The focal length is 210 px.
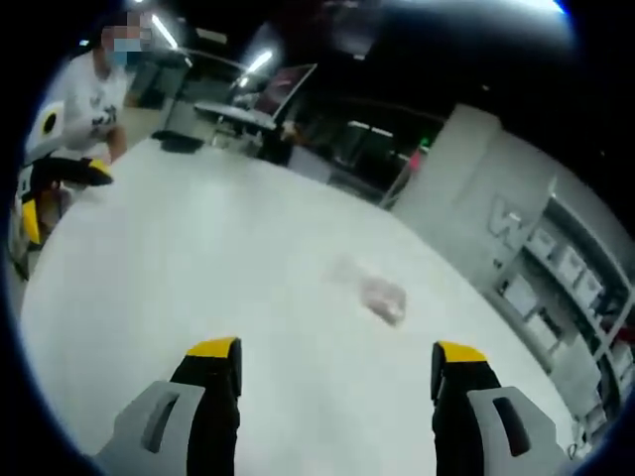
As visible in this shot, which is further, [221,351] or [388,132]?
[388,132]

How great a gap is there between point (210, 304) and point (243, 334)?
0.037 metres

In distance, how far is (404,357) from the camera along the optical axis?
21.0 cm

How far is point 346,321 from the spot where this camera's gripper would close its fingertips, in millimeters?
97

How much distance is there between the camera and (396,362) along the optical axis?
0.650 feet

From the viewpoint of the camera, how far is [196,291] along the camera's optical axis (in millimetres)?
150

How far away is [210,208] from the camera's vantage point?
0.262 m

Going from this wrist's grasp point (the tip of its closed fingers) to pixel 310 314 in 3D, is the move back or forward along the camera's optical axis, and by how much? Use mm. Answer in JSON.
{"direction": "forward", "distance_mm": 75}

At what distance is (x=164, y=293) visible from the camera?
12.7cm

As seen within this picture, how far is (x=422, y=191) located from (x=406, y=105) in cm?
163.6

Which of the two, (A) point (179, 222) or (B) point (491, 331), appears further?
(B) point (491, 331)

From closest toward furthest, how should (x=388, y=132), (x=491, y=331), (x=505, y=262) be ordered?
(x=491, y=331)
(x=505, y=262)
(x=388, y=132)

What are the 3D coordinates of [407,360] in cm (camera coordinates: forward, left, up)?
(20.8, -9.0, -13.3)

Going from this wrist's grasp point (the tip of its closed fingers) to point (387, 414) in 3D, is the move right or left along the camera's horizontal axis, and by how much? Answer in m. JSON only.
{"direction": "right", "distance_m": 0.038}

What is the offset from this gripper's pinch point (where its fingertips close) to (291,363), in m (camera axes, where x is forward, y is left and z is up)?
(0.016, 0.041, -0.036)

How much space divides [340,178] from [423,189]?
1.076m

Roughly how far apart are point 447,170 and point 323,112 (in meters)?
2.836

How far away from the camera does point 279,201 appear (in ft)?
1.372

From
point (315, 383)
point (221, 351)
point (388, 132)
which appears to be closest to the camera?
point (221, 351)

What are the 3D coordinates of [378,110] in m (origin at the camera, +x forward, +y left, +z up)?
(3.066, -0.846, 2.369)

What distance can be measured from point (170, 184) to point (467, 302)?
768 mm

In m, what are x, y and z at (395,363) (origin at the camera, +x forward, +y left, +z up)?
(0.196, -0.071, -0.128)

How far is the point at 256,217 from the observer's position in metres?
0.312

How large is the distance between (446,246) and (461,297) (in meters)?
2.026

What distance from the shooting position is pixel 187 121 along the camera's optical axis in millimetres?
2471

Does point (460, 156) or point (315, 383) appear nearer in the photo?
point (315, 383)

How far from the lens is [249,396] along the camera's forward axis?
0.342 feet
